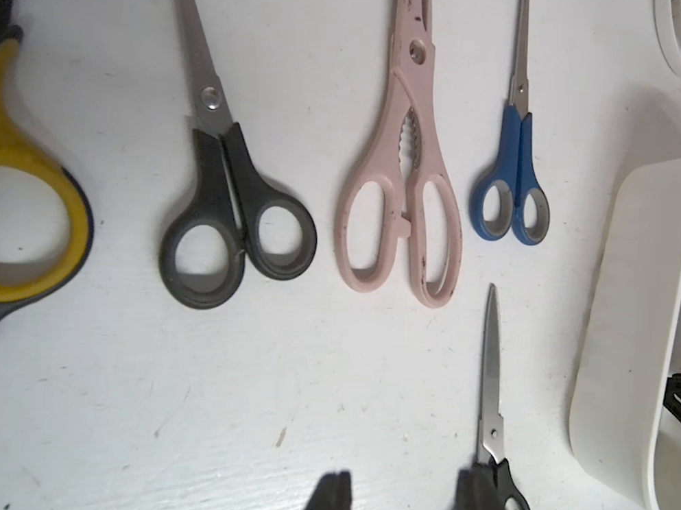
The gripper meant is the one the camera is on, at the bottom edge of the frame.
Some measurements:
Q1. What's the lateral misalignment of the navy scissors at (512, 179) relative to the jaws, in cm? Tell me briefly.
A1. Maybe 6.5 cm to the right.

